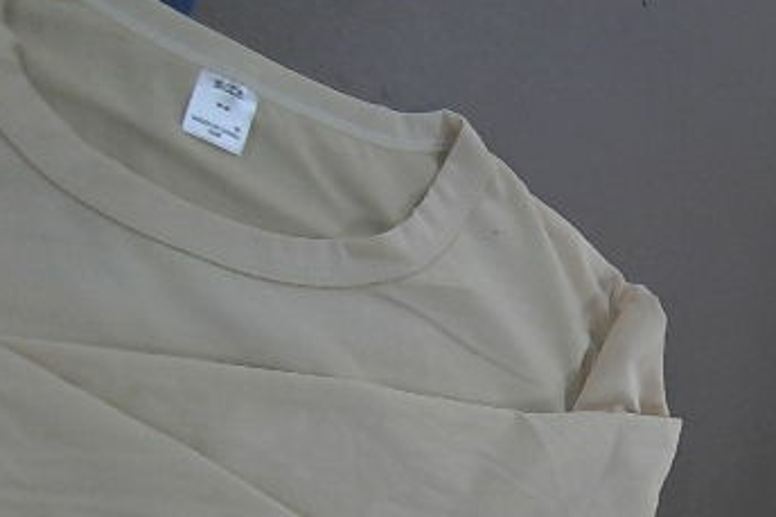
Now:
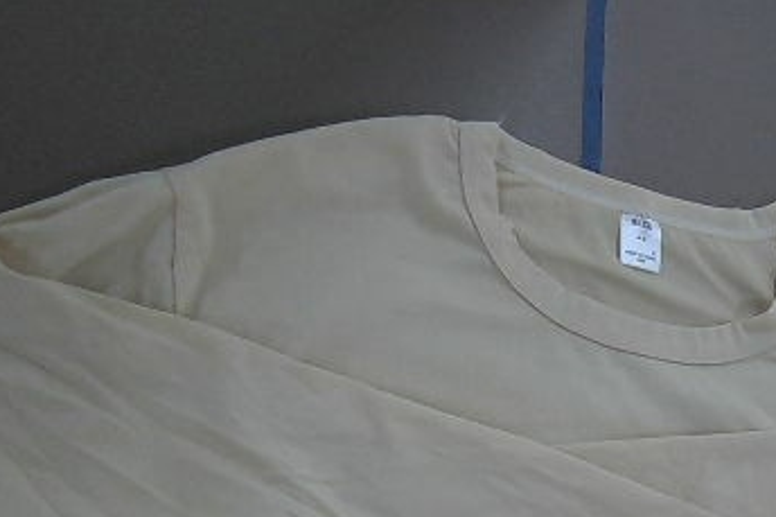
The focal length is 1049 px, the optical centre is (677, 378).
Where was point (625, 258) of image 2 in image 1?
[191, 126]
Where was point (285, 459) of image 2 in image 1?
out of view
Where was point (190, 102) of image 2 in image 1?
out of view
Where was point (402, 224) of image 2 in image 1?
out of view
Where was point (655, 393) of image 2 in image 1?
[186, 301]
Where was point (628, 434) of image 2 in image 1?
[125, 344]
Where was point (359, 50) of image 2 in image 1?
out of view
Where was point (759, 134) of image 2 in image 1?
[444, 29]
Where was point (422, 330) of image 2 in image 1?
out of view
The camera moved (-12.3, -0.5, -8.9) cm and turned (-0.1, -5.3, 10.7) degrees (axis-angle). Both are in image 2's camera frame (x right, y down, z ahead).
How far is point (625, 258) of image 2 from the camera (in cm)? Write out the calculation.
Match in image 1: (191, 126)
Lens distortion: small
Corrected for the turn = (191, 126) rotated by (0.1, 5.3, -10.7) degrees = (267, 216)
Disparity in x = 267 - 625 = -358 px
Pixels from centre = 267 - 677 = -410 px
Depth = (focal length · move right - pixels from centre · move ahead) / disparity = (1049 · (-12.3) - (-410) · (-8.9)) / (-358) = (-12902.7 - 3649) / (-358) = -16551.7 / (-358) = 46.2 cm
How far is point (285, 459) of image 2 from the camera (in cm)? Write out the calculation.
Match in image 1: out of view, so can't triangulate
Estimated depth ≈ 36.3 cm
